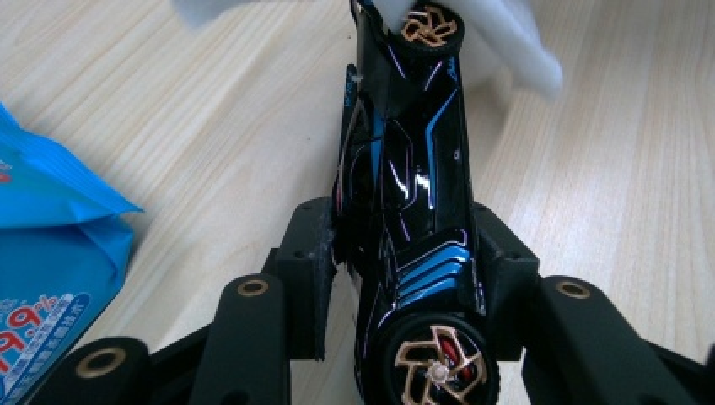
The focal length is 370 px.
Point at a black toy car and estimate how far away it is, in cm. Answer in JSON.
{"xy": [405, 247], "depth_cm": 7.6}
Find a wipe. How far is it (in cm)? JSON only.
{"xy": [66, 235], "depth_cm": 11.9}
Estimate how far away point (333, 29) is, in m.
0.20
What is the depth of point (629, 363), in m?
0.05
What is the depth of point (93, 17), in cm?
20.8
